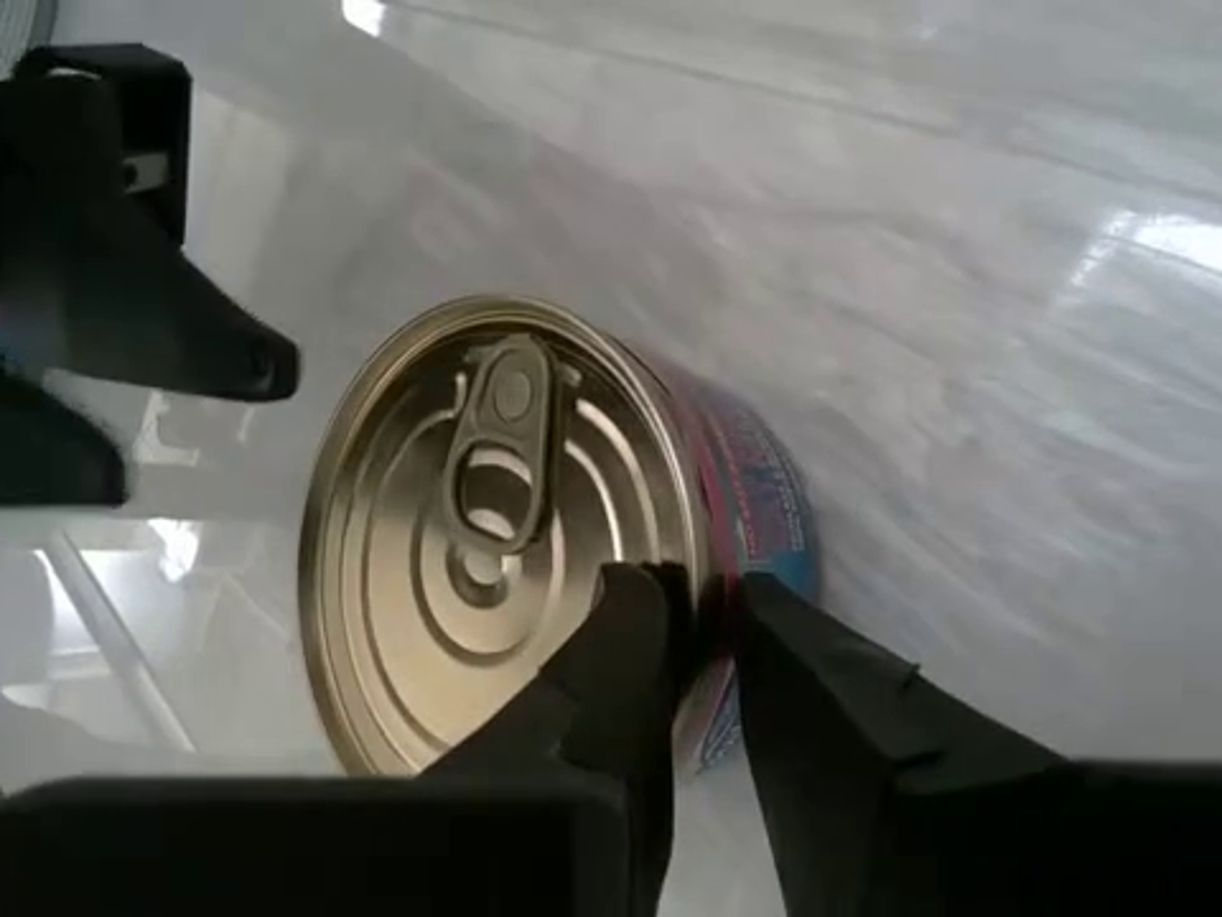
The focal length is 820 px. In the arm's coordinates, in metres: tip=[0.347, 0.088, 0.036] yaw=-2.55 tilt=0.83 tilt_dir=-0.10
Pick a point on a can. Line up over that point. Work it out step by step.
Can: at (535, 457)
Spot straight below the gripper: (825, 597)
Error right in the image ≈ -0.020 m
Error up in the image ≈ 0.020 m
Image right, in the arm's axes = (cos(yaw), sin(yaw)) = (cos(-2.55), sin(-2.55)) = (-0.830, -0.558)
Image up, in the arm's axes = (-sin(yaw), cos(yaw)) = (0.558, -0.830)
Move = error right × image right + error up × image up = -0.020 × (-0.830, -0.558) + 0.020 × (0.558, -0.830) = (0.028, -0.005) m
Goal = tip + move = (0.347, 0.088) + (0.028, -0.005) = (0.375, 0.083) m
Length of the move = √(0.028² + (-0.005)²) = 0.028 m
Lined up already (within 0.02 m)? 0.028 ≥ 0.02, so no
